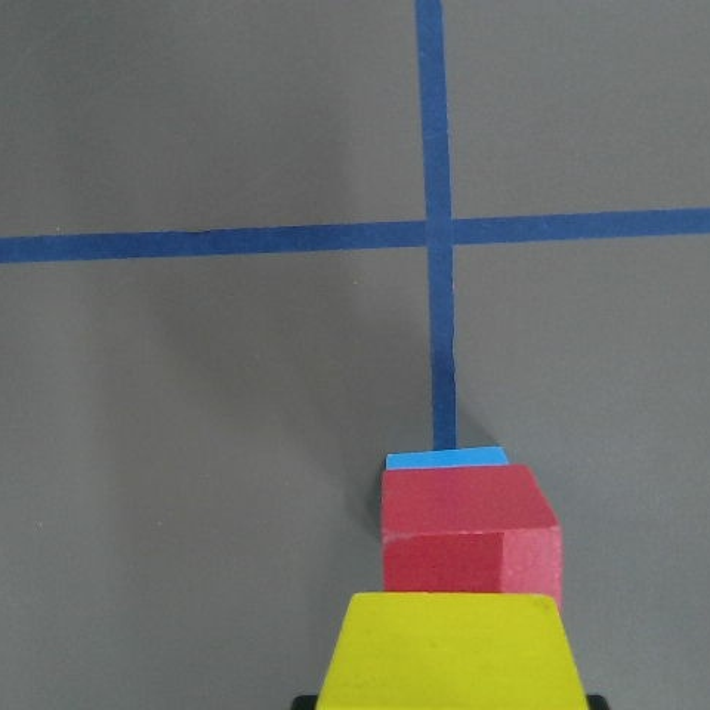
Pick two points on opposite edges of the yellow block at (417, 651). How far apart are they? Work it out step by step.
Actual size ≈ 5.0 cm
Endpoints: (335, 651), (570, 651)
Size in the image = 570 - 335 = 235 px
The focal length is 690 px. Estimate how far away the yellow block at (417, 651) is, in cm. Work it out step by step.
Depth = focal length * actual size / size in the image = 690 * 5.0 / 235 = 14.7 cm
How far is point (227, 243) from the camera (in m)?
0.269
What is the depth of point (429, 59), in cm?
25.5
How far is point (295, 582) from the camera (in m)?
0.302
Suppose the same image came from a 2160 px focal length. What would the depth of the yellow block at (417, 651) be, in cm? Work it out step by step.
Depth = focal length * actual size / size in the image = 2160 * 5.0 / 235 = 46.0 cm
